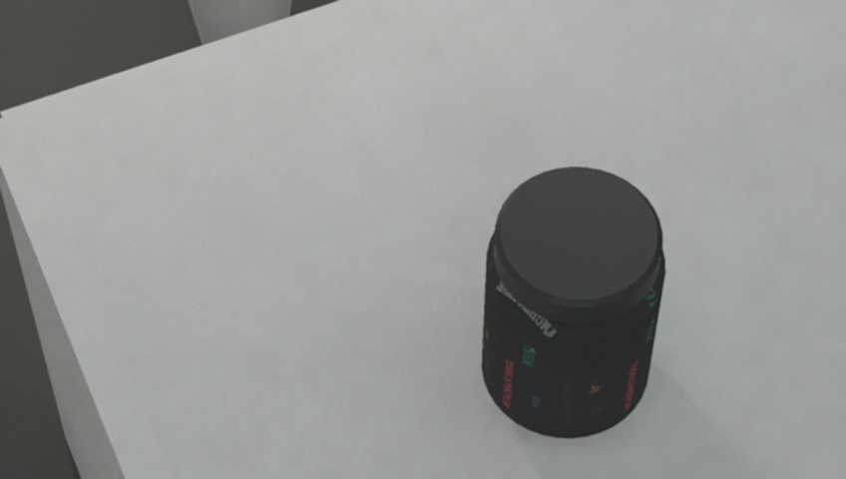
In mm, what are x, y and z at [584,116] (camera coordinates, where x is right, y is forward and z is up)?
(66, 976, 51)

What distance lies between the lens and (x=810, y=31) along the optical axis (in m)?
1.000

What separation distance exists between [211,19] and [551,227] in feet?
1.621

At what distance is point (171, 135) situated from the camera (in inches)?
38.20

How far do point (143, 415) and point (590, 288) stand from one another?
19.0 centimetres

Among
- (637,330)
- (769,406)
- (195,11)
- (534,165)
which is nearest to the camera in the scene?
(637,330)

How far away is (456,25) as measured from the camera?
100.1 cm

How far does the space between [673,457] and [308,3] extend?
53.3cm

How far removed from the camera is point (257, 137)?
3.182 ft

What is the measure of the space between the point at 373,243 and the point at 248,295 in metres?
0.054

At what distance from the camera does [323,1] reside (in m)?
1.352

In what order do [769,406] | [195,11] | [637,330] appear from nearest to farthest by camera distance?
[637,330] → [769,406] → [195,11]

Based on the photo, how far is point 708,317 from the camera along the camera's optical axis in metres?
0.923

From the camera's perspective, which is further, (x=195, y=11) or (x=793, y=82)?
(x=195, y=11)

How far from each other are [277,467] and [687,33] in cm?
26.4

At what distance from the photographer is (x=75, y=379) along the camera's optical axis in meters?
0.967

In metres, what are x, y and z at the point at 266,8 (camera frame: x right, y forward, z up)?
(-0.084, 1.275, 0.124)

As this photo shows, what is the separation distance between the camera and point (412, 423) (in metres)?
0.897

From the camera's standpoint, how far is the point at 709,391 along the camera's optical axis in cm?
90.5

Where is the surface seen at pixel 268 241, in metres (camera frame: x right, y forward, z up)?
(-0.061, 0.942, -0.001)

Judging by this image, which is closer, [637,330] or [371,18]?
[637,330]

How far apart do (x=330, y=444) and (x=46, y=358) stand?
0.271 m
